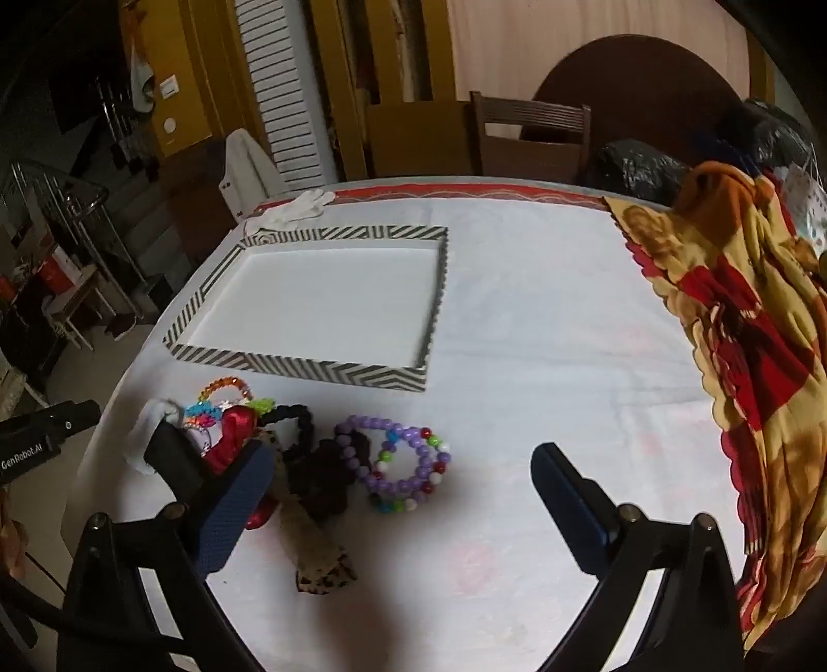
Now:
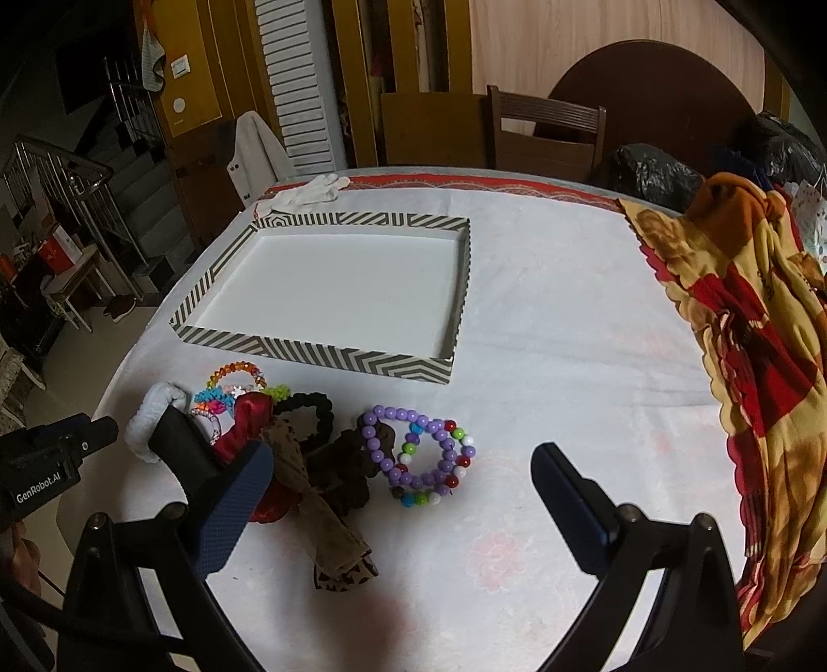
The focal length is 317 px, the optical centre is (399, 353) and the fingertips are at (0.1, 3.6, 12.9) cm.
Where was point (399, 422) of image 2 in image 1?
[375, 431]
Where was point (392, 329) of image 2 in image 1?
[369, 340]
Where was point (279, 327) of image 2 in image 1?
[264, 343]
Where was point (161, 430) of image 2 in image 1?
[155, 443]
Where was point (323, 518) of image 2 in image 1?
[302, 525]
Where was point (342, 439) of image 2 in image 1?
[321, 448]
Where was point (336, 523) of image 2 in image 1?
[313, 529]
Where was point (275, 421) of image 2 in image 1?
[259, 432]
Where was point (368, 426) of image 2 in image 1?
[343, 435]
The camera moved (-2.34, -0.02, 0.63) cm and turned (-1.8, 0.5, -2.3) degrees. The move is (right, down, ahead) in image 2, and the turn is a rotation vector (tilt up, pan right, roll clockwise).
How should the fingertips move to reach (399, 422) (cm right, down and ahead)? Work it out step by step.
Same point in image 1: (375, 431)
Lens distortion: small
With the camera's turn undone = (375, 431) rotated by (1.8, -0.5, 2.3) degrees = (370, 420)
Disparity in x = 370 - 399 = -29 px
Pixels from centre = 370 - 399 = -29 px
Depth = (focal length × move right - pixels from centre × move ahead) / disparity = (317 × (-2.34) - (-29) × 0.63) / (-29) = (-741.78 - (-18.27)) / (-29) = -723.51 / (-29) = 24.9 cm
Right of the camera = (x - centre x) × depth / focal length = (399 - 399) × 24.9 / 317 = 0.0 cm
Down from the camera = (y - centre y) × depth / focal length = (422 - 353) × 24.9 / 317 = 5.4 cm
Offset = (right, down, depth) - fingertips = (0.0, 5.4, 24.9) - (0.1, 3.6, 12.9) = (-0.1, 1.8, 12.0) cm
Between the fingers? no
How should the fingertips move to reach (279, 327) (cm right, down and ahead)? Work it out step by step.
Same point in image 1: (264, 343)
Lens distortion: too large to triangulate
Depth by eye ≈ 32.8 cm
Right of the camera ≈ -13.1 cm
Down from the camera ≈ -2.8 cm
Offset = (right, down, depth) - fingertips = (-13.1, -2.8, 32.8) - (0.1, 3.6, 12.9) = (-13.2, -6.4, 19.9) cm
Between the fingers? no
